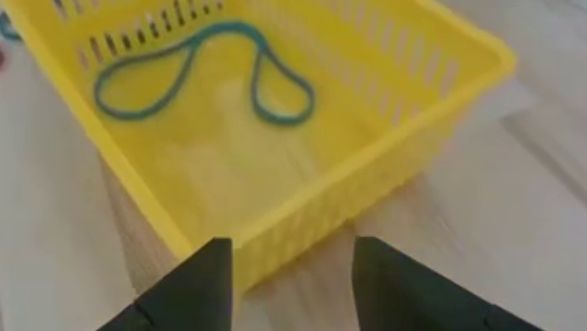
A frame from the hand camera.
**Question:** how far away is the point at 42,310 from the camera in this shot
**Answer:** 17.2 centimeters

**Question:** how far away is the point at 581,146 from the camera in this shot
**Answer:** 21.5 centimeters

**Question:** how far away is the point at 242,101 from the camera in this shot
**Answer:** 22.8 centimeters

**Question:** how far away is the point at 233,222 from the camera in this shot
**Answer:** 19.1 centimeters

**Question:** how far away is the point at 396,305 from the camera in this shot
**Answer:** 8.5 centimeters

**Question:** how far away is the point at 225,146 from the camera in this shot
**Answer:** 21.3 centimeters

